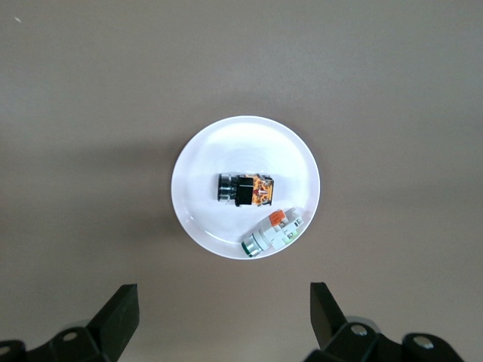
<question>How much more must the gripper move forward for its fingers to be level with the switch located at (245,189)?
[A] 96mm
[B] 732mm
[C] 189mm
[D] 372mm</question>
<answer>[C] 189mm</answer>
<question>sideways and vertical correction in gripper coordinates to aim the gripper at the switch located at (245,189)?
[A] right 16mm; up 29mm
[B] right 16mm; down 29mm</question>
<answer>[A] right 16mm; up 29mm</answer>
